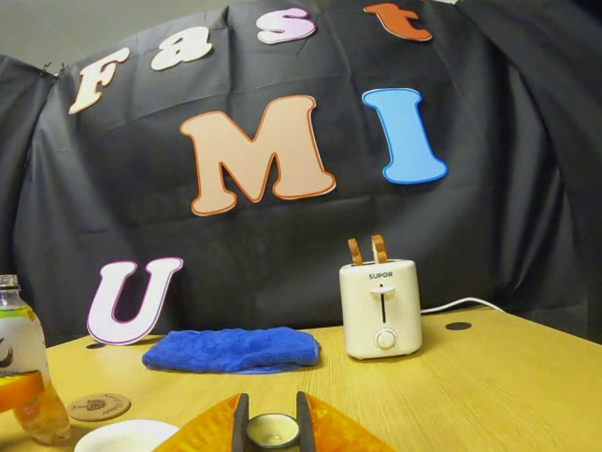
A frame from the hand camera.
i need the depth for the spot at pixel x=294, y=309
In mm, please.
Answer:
790 mm.
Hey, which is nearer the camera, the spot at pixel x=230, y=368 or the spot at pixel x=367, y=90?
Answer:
The spot at pixel x=230, y=368.
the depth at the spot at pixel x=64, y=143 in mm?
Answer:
956 mm.
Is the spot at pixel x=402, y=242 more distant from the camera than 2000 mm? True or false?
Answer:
False.
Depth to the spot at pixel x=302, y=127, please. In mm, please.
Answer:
826 mm.
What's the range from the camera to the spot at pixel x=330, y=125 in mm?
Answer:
813 mm.
